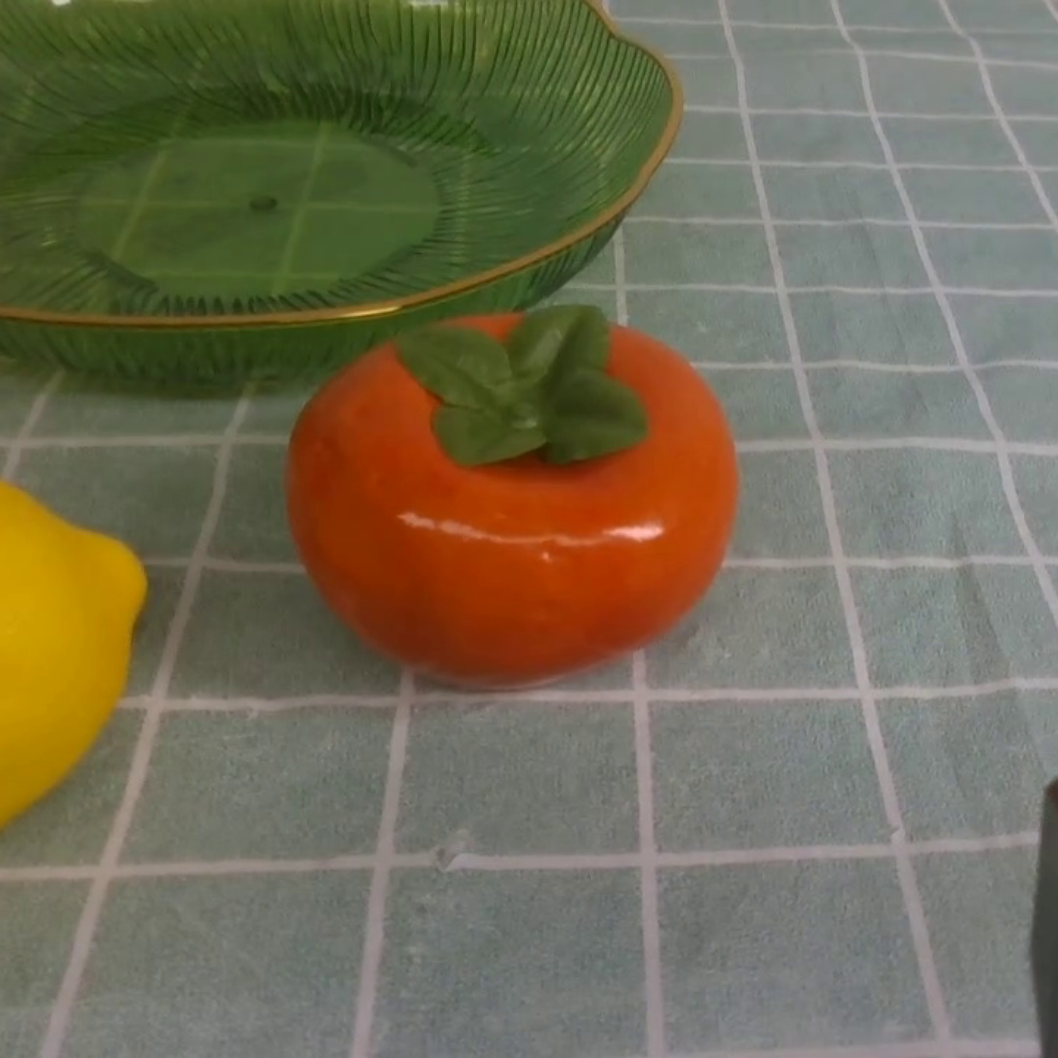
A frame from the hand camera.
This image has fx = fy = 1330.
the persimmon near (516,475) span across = 9 cm
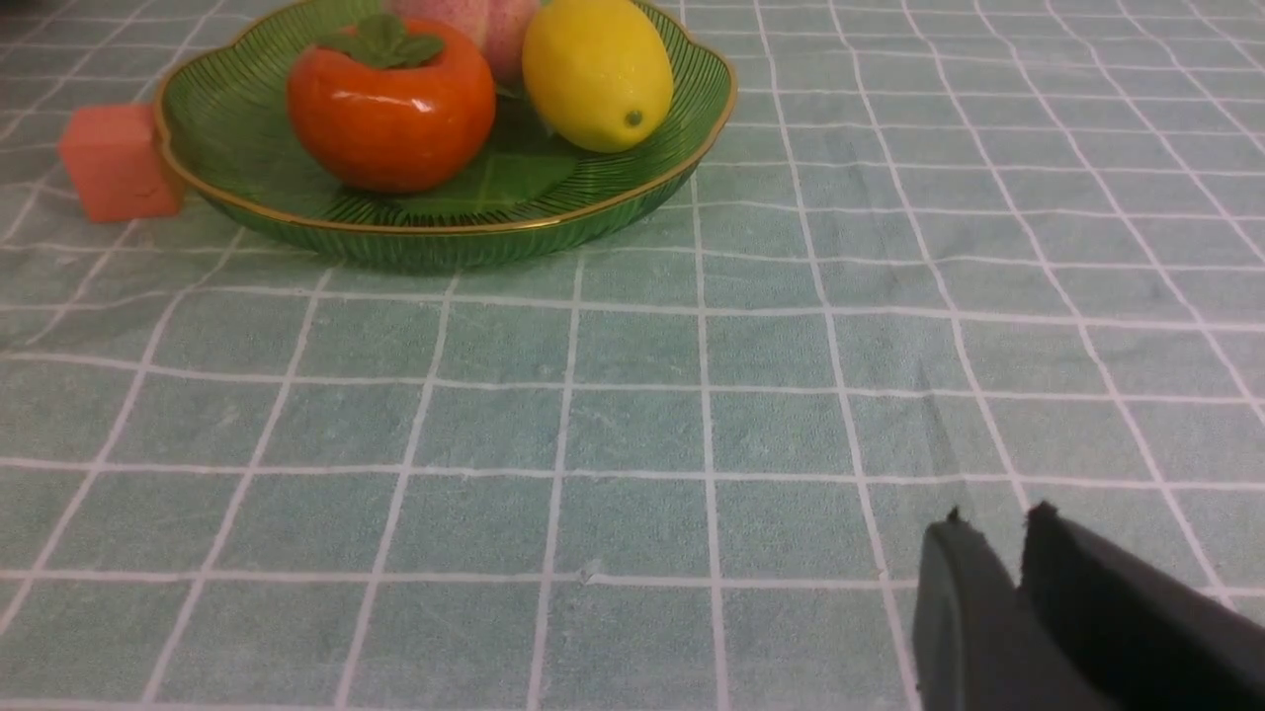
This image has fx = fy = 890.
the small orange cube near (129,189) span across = 4 cm
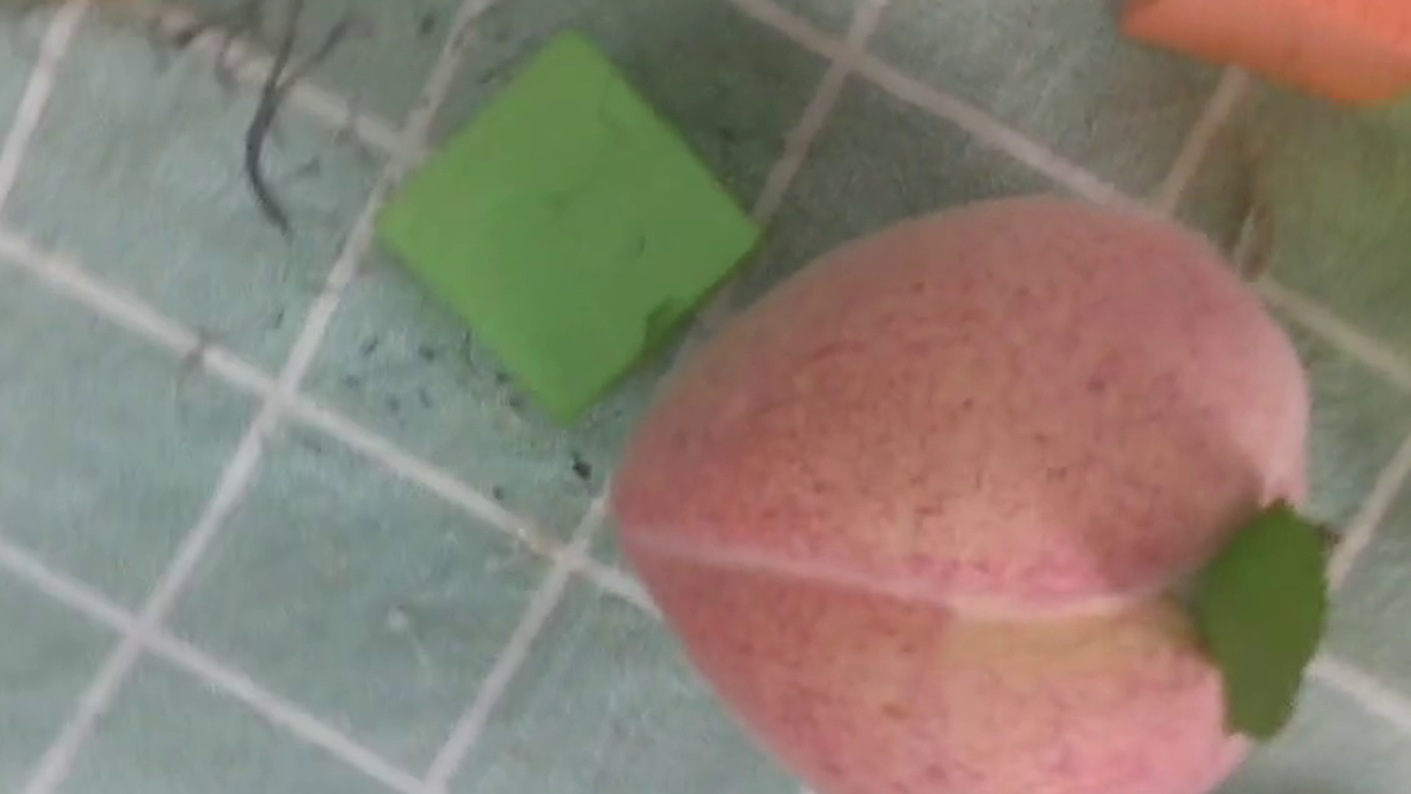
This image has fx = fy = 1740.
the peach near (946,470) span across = 7 cm
